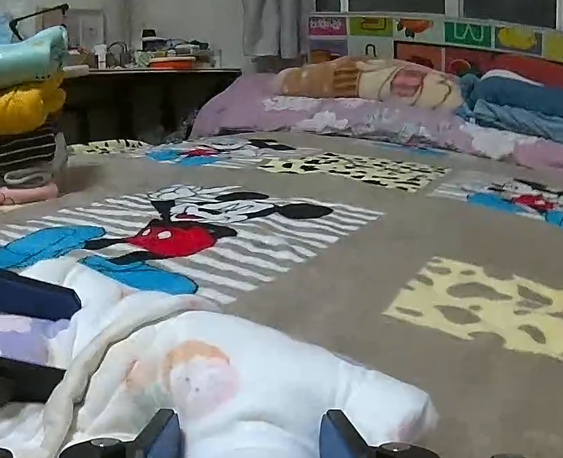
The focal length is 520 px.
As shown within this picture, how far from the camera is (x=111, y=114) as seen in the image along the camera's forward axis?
2267mm

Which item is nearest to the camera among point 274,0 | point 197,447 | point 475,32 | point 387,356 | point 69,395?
point 197,447

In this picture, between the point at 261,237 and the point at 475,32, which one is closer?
the point at 261,237

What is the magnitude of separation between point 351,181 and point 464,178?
244 millimetres

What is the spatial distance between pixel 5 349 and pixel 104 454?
0.113 meters

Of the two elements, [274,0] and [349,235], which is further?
[274,0]

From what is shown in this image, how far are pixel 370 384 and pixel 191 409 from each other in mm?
54

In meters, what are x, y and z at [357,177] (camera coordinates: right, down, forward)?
(0.115, -0.080, 0.780)

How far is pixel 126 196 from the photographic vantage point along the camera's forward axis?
0.598 m

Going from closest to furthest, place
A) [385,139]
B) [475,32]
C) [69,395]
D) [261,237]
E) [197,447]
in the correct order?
[197,447] < [69,395] < [261,237] < [385,139] < [475,32]

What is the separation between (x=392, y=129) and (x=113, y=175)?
0.780 meters

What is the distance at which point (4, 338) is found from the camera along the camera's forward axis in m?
0.179

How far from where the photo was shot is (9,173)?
0.577m

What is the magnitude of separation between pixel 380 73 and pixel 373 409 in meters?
1.390

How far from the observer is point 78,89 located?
6.683 feet

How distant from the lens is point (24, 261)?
364 mm

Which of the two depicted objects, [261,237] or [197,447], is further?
[261,237]

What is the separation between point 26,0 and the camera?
1.749m

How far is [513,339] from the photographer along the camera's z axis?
279 mm

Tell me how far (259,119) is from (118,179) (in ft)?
2.736

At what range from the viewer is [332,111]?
140.0cm

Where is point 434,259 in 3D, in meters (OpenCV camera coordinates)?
(0.125, 0.022, 0.409)

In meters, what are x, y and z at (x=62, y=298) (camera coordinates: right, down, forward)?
(-0.092, 0.027, 0.201)
